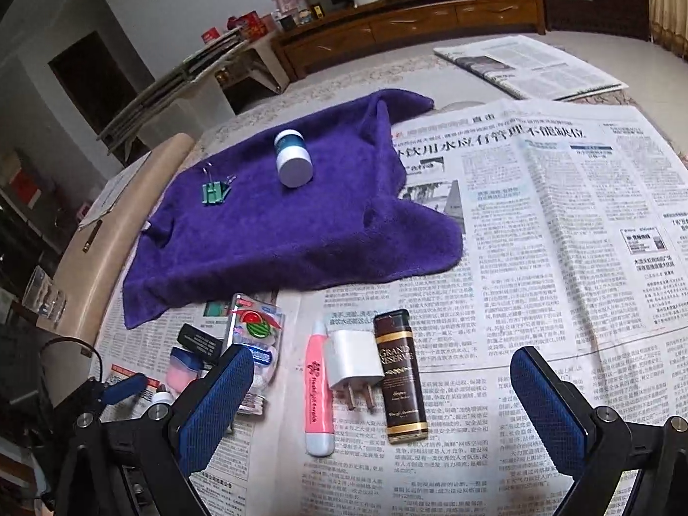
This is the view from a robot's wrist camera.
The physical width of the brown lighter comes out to 2.0 centimeters.
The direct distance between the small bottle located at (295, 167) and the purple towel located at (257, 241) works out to 8.1 centimeters.
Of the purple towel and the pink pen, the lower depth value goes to the pink pen.
